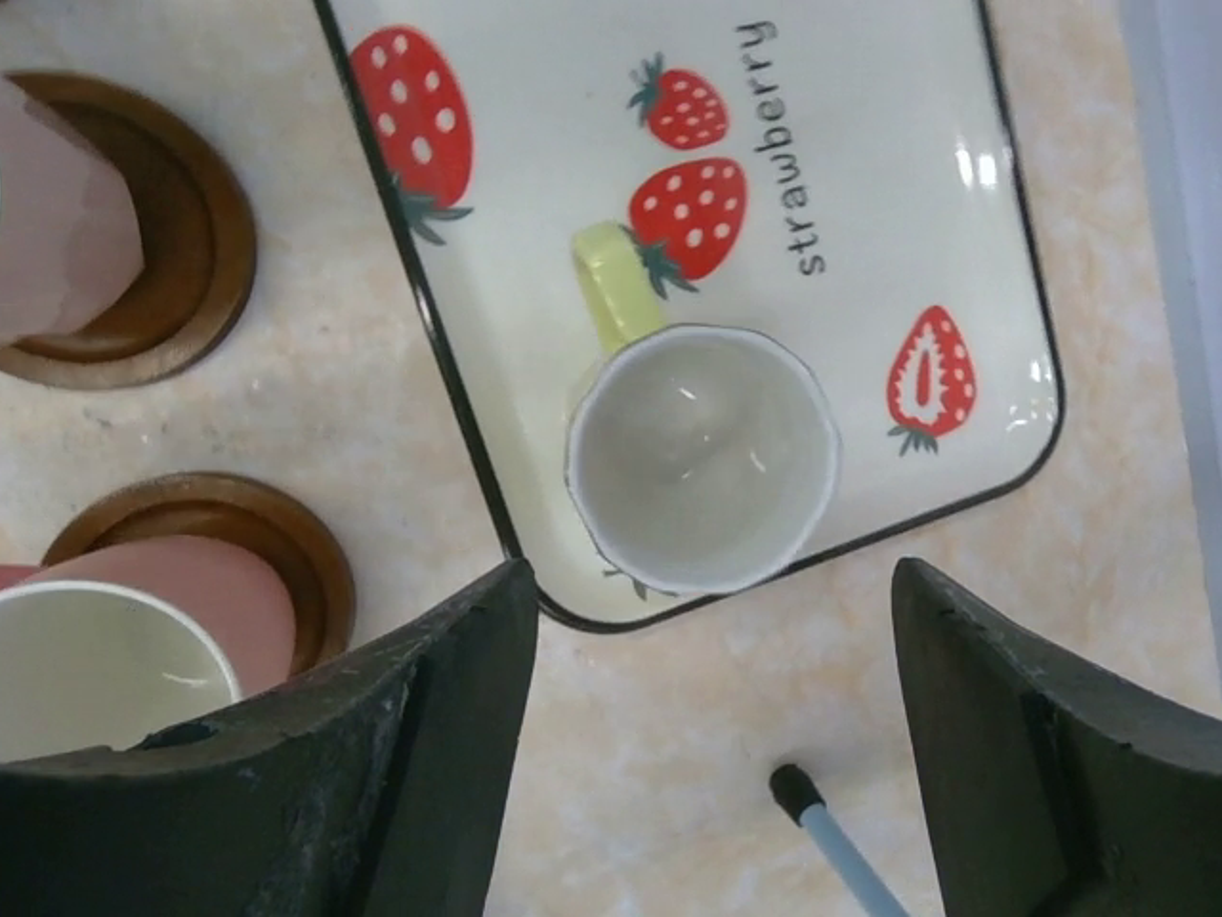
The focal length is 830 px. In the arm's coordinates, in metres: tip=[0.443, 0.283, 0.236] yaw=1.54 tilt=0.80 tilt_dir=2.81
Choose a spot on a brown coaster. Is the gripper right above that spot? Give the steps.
Brown coaster: at (170, 319)
Going straight down, the gripper lands at: (612, 489)
Offset right in the picture: about -0.147 m
Offset up in the picture: about 0.055 m
Picture right, in the arm's axes = (cos(yaw), sin(yaw)) = (cos(1.54), sin(1.54)) = (0.031, 1.000)
Picture up, in the arm's axes = (-sin(yaw), cos(yaw)) = (-1.000, 0.031)
Move = offset right * picture right + offset up * picture up = -0.147 * (0.031, 1.000) + 0.055 * (-1.000, 0.031) = (-0.060, -0.145) m
New position = tip + move = (0.443, 0.283) + (-0.060, -0.145) = (0.383, 0.138) m
Distance to move = sqrt((-0.060)^2 + (-0.145)^2) = 0.157 m
Lined up (within 0.02 m)? 0.157 >= 0.02, so no
